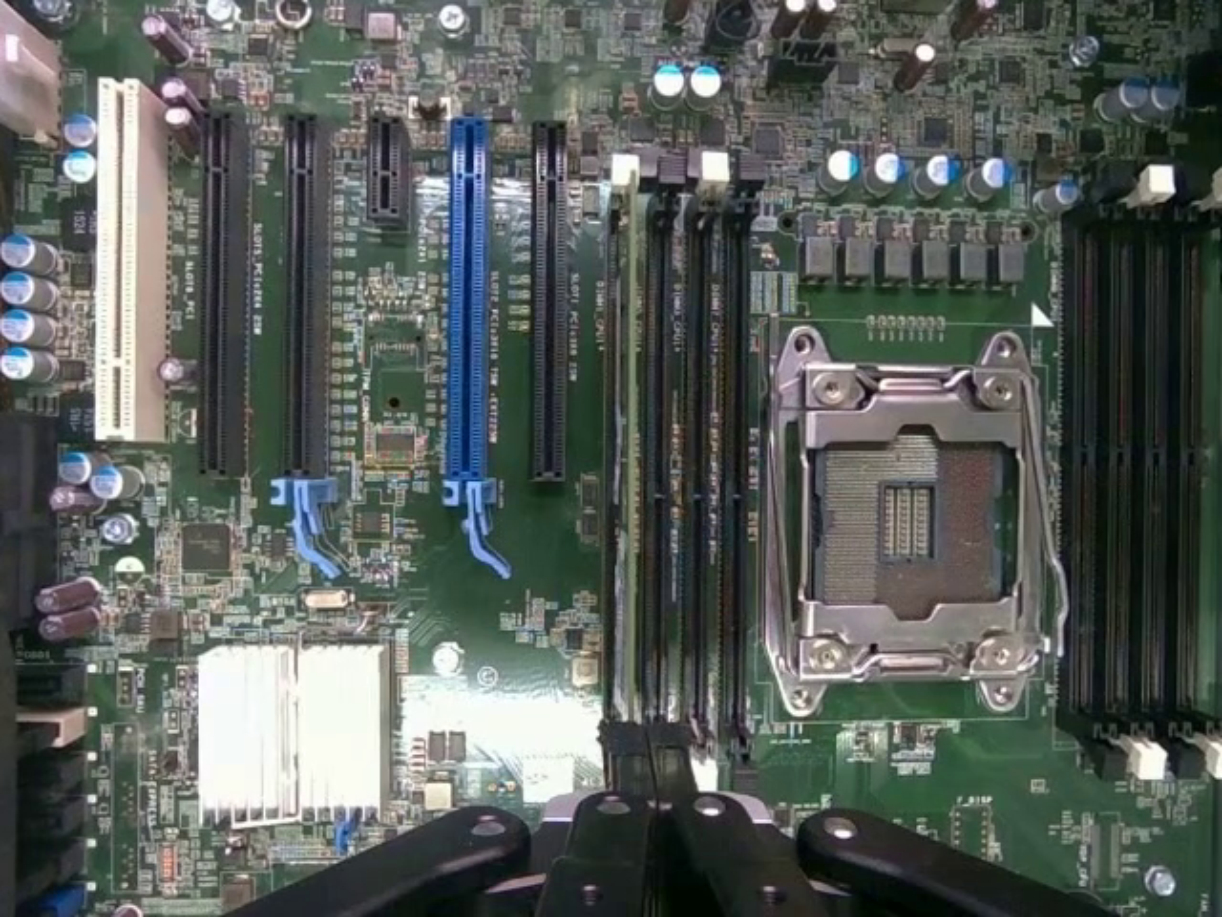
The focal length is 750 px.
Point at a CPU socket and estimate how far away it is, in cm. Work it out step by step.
Position in the image: (909, 554)
Endpoints: (915, 365), (915, 679)
Apparent size = 679 - 365 = 314 px
Actual size ~ 8.3 cm
Distance = focal length * actual size / apparent size = 750 * 8.3 / 314 = 19.8 cm
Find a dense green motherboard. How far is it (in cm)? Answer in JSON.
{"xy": [506, 667], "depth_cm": 19.7}
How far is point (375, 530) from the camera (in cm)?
19.5
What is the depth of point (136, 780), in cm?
19.2
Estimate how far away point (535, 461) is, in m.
0.195
